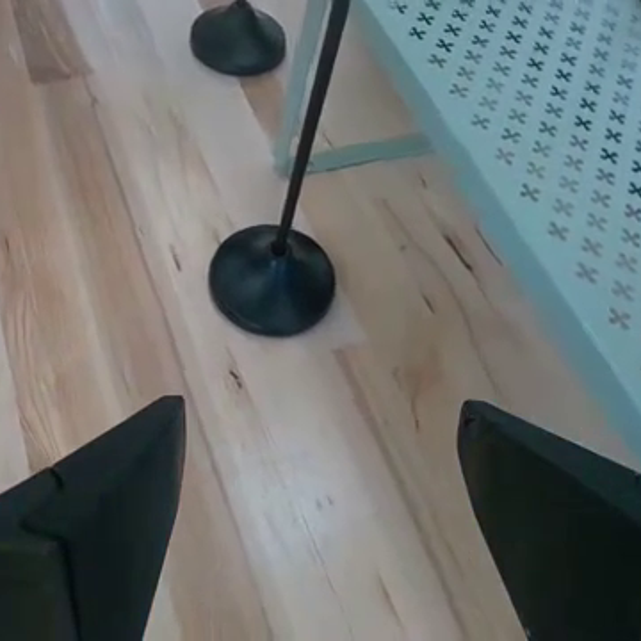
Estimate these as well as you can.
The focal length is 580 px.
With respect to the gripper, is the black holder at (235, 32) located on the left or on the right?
With the gripper as reference, the black holder at (235, 32) sits to the left.
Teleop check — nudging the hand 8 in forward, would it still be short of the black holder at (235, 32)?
yes
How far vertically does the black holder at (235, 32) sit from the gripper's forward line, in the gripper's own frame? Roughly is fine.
In tool coordinates, the vertical delta from the gripper's pointing axis to the black holder at (235, 32) is 4 in up.
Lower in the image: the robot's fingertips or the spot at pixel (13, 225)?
In the image, the robot's fingertips appear lower than the spot at pixel (13, 225).
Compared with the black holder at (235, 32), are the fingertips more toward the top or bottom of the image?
The fingertips are nearer the bottom of the image than the black holder at (235, 32).
